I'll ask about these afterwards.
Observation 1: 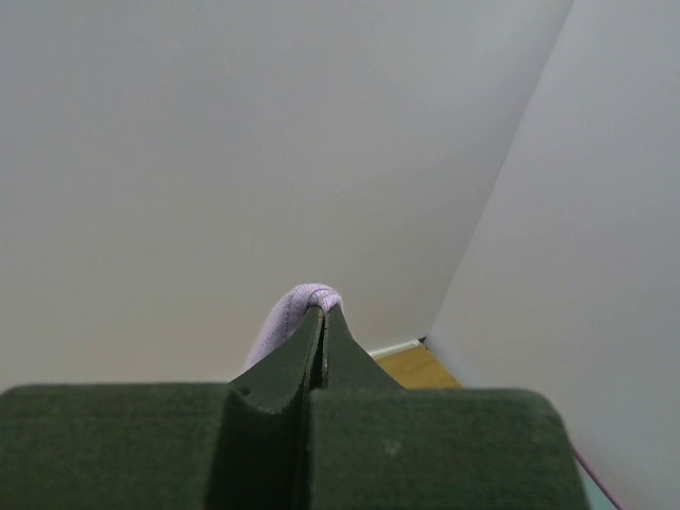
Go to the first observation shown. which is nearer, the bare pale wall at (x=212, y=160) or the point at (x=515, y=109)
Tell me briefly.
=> The nearer one is the bare pale wall at (x=212, y=160).
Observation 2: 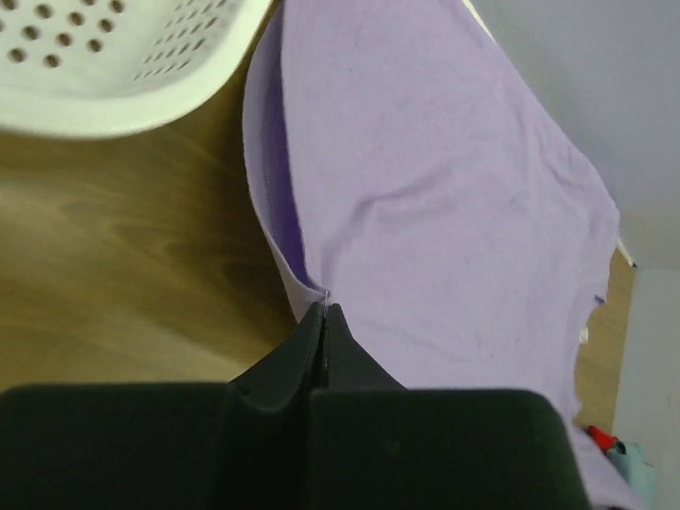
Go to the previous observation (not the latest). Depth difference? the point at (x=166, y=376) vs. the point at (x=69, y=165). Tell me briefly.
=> Approximately 24.9 cm.
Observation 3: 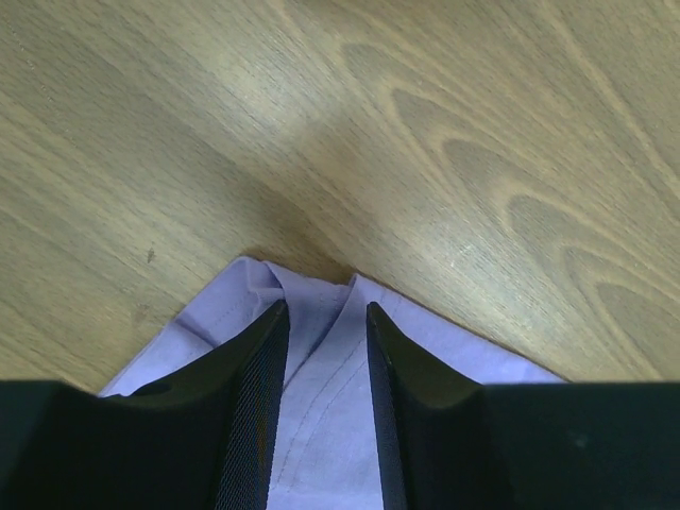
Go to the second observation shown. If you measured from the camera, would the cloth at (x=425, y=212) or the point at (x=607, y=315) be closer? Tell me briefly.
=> The cloth at (x=425, y=212) is closer to the camera.
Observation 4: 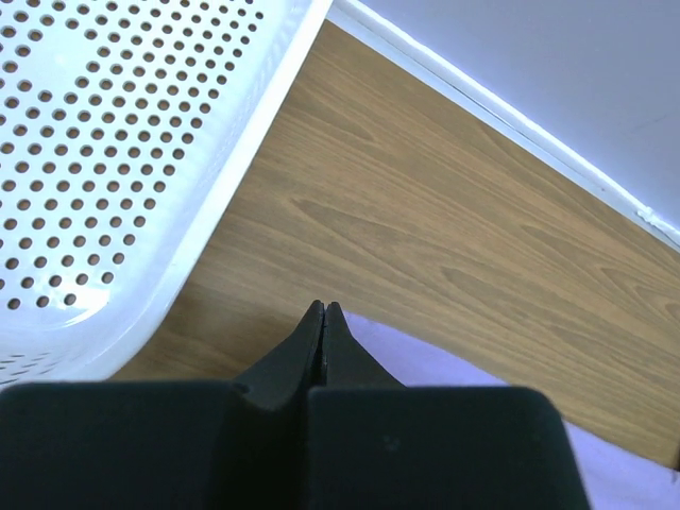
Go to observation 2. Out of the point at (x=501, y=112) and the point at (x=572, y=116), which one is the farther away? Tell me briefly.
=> The point at (x=572, y=116) sits farther back.
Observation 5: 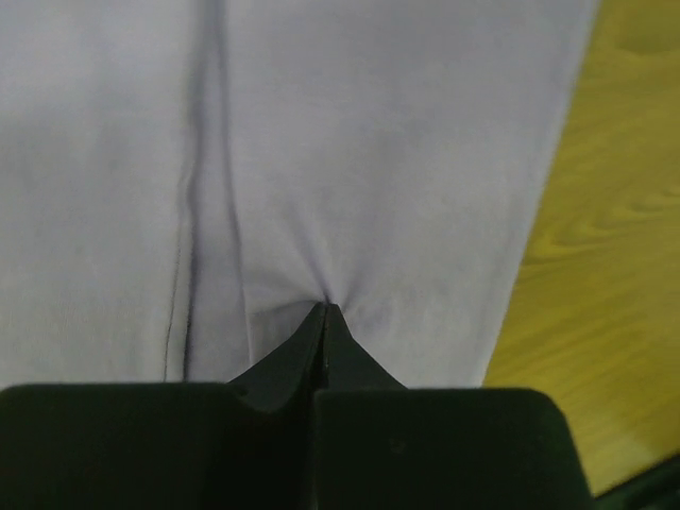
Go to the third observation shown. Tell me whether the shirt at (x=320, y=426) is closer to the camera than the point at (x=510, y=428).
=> nope
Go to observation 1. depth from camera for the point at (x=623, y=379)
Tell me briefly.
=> Looks like 73.4 cm.
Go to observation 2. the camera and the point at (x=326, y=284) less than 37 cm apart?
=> yep
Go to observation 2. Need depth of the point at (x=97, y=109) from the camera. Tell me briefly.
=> Its depth is about 12.4 cm.
